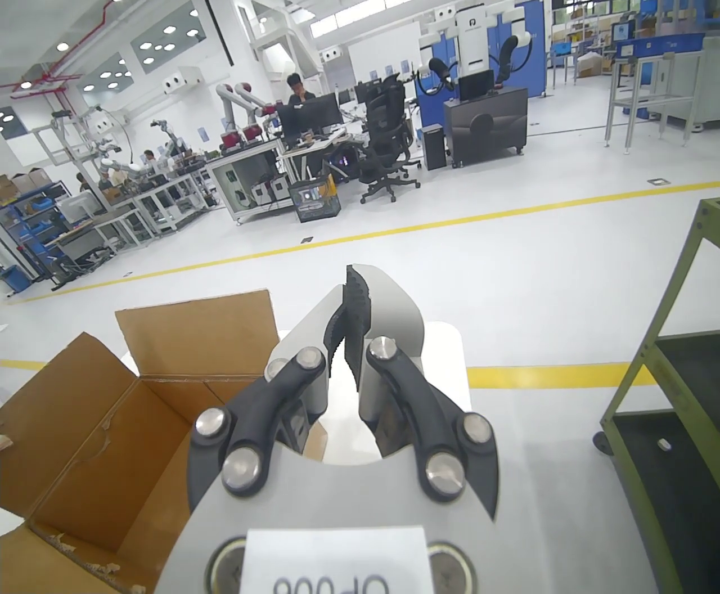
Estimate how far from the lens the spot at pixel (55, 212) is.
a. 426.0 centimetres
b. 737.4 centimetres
a.
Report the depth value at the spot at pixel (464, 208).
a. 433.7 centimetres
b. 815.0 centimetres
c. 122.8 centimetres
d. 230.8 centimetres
d.
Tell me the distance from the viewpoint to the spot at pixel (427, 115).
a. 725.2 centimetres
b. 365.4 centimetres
b.
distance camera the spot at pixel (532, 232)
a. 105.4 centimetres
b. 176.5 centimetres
b.
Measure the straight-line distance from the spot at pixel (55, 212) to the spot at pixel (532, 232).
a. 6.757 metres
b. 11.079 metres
a.
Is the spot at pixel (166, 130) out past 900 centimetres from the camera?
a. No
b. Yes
a.
